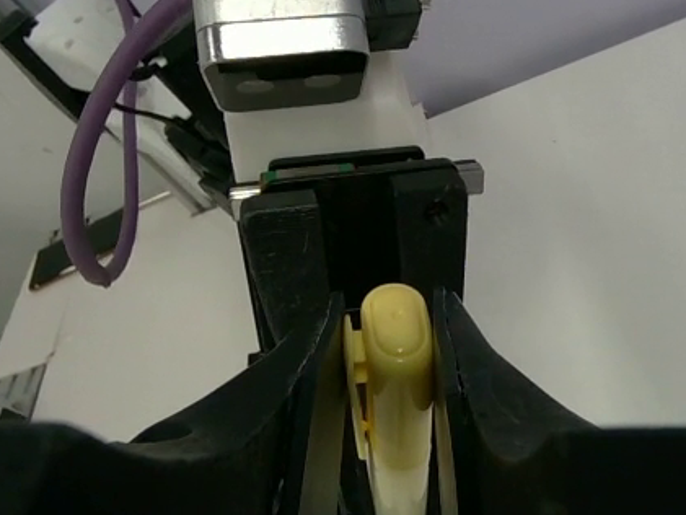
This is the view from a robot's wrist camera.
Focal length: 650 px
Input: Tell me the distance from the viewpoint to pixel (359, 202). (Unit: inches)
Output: 7.5 inches
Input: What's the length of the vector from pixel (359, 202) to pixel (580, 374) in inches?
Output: 13.1 inches
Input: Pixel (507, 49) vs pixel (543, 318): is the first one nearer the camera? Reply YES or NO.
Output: NO
